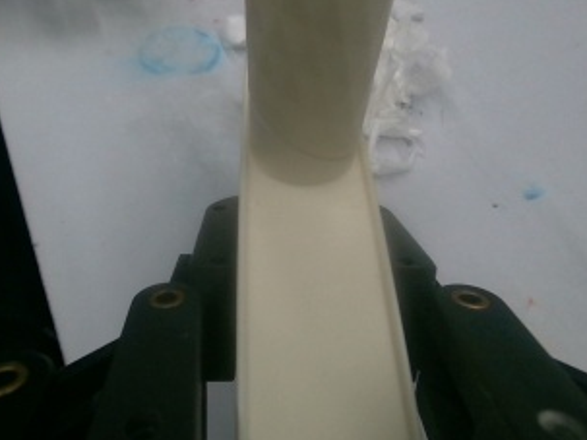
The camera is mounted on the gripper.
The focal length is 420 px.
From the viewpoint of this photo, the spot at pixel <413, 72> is 25.8 centimeters away.
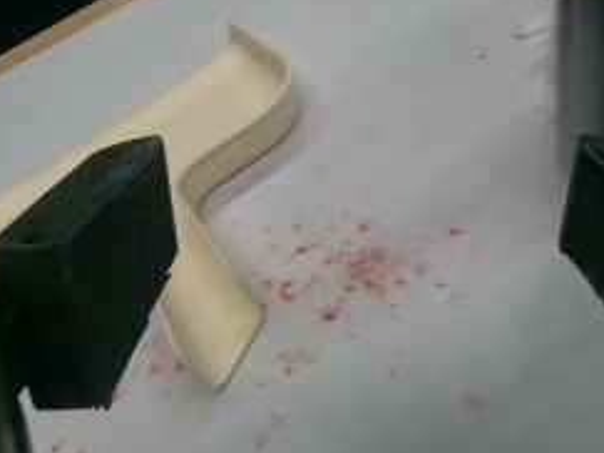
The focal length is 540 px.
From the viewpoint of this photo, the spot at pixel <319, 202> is 21.2 centimeters away.
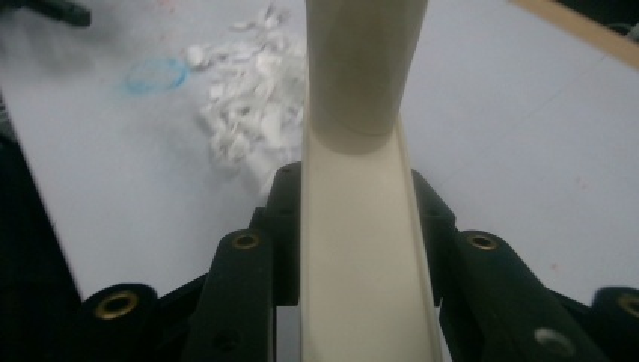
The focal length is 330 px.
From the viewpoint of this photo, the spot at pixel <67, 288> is 22.1 centimeters away.
